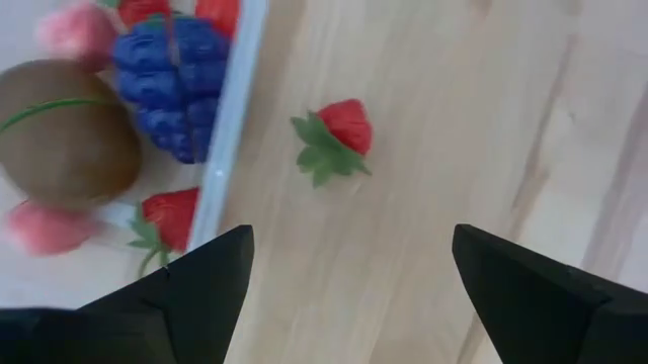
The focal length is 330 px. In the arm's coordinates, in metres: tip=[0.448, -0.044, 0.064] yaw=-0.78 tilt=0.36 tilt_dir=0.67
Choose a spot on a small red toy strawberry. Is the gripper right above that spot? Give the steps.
Small red toy strawberry: at (337, 137)
Spot straight below the gripper: (340, 222)
Offset right in the picture ≈ -0.004 m
Offset up in the picture ≈ 0.041 m
Picture right, in the arm's axes = (cos(yaw), sin(yaw)) = (cos(-0.78), sin(-0.78)) = (0.711, -0.703)
Picture up, in the arm's axes = (-sin(yaw), cos(yaw)) = (0.703, 0.711)
Move = offset right · picture right + offset up · picture up = -0.004 · (0.711, -0.703) + 0.041 · (0.703, 0.711) = (0.026, 0.032) m
Goal = tip + move = (0.448, -0.044) + (0.026, 0.032) = (0.474, -0.012) m
Distance to move = √(0.026² + 0.032²) = 0.041 m
Lined up (within 0.02 m)? 0.041 ≥ 0.02, so no
